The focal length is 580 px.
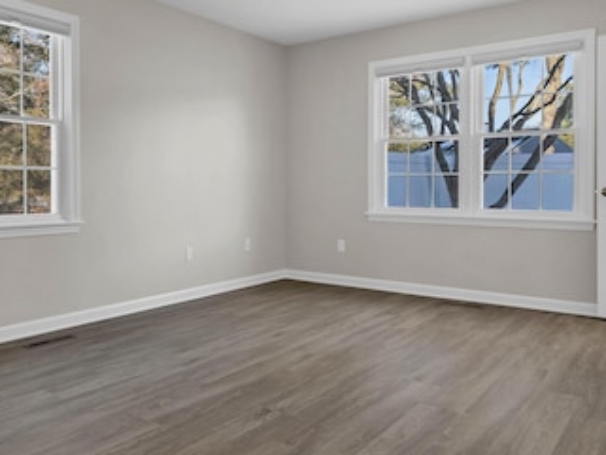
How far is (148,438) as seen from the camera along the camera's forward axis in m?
2.43

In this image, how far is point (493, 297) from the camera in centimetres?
551

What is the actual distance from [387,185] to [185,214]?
217cm

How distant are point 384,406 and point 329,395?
0.92ft

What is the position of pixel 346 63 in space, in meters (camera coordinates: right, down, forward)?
(0.44, -1.76, 6.19)

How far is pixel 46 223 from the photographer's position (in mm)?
3993

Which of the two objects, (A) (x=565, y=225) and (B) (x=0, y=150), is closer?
(B) (x=0, y=150)

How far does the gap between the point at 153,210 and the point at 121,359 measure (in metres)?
1.76

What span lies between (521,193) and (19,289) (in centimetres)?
429

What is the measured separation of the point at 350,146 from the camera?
623 centimetres

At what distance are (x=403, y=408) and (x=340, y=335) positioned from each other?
1.37 m

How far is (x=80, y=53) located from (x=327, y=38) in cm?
297

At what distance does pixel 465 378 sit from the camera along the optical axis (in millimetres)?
3383

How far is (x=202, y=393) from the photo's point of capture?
9.77 feet

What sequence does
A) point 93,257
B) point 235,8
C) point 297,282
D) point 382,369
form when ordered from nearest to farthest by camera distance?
point 382,369 < point 93,257 < point 235,8 < point 297,282

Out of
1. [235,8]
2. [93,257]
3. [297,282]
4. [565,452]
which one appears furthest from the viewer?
[297,282]

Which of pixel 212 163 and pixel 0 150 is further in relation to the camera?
pixel 212 163

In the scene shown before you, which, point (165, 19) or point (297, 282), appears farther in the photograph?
point (297, 282)

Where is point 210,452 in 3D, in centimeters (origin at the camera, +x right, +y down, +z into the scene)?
(-38, 90, 234)

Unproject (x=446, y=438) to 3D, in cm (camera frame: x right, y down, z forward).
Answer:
(58, 88, 259)

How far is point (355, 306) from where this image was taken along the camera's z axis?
205 inches

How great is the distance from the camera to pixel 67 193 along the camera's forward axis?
4178 mm

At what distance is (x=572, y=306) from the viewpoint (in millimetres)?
5155
